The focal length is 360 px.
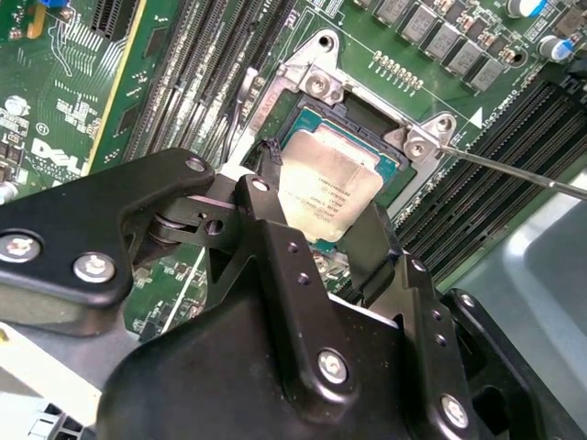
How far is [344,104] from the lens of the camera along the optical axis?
14.0 cm

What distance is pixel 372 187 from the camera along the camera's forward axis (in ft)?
0.497

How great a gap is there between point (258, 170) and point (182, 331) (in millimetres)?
79

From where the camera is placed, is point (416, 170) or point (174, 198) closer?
point (174, 198)

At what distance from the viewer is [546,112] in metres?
0.134

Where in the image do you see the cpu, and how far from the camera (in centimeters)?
[330, 188], 15.3 centimeters

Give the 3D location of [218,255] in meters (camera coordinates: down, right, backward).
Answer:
(0.012, -0.023, -0.113)

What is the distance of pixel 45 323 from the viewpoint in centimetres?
6.0

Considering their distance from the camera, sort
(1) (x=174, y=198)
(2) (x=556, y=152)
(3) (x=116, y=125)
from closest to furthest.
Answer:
1. (1) (x=174, y=198)
2. (3) (x=116, y=125)
3. (2) (x=556, y=152)

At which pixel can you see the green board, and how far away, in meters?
(367, 41), 0.128 meters

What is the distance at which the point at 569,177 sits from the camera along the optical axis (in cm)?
15.1

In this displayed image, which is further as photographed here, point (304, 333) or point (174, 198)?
point (174, 198)

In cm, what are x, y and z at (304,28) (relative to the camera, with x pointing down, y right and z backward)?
(-6.6, 0.4, -12.6)

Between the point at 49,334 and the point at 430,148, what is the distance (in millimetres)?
134

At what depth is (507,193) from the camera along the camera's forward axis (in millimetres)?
155

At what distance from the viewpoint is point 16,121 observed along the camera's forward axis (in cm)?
14.8

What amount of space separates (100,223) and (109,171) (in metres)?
0.021

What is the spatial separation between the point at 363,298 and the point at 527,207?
0.090 metres

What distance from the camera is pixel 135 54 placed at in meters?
0.107

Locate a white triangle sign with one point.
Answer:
[476, 115]
